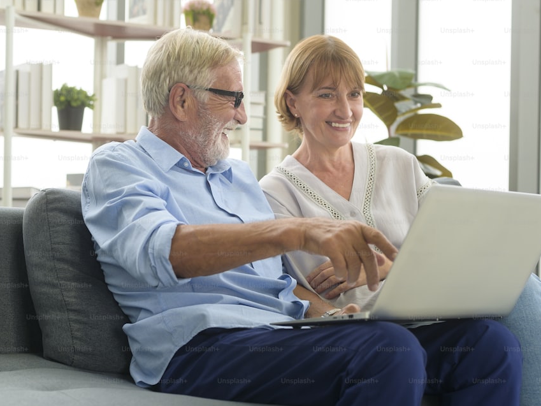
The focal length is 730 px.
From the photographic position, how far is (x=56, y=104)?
11.4ft

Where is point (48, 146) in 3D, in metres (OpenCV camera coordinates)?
(-1.21, -0.31, 4.00)

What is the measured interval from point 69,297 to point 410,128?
7.33ft

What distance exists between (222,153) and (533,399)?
2.88 ft

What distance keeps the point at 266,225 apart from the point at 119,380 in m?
0.47

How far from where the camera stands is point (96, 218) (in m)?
1.46

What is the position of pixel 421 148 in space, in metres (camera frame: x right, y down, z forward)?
(0.85, -0.31, 4.15)

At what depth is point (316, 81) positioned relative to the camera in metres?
2.02

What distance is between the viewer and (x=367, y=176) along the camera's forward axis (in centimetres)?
200

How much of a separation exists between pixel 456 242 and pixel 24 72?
263 cm

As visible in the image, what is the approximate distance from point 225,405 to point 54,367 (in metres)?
0.44

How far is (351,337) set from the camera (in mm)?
1263

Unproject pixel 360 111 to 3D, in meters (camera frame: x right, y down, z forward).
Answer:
(0.25, -0.26, 2.06)

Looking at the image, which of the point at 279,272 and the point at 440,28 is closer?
the point at 279,272

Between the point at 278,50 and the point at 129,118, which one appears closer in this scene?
the point at 129,118

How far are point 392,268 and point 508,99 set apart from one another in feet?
9.08

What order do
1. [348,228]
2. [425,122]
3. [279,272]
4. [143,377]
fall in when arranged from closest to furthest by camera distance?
[348,228]
[143,377]
[279,272]
[425,122]

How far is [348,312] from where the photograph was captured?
1653mm

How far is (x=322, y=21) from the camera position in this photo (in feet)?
15.1

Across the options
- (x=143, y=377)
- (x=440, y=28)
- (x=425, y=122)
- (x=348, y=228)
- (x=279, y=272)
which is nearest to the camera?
(x=348, y=228)

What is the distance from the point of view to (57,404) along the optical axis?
1.20m

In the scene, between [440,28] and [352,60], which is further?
[440,28]

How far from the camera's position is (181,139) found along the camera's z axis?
1709 millimetres
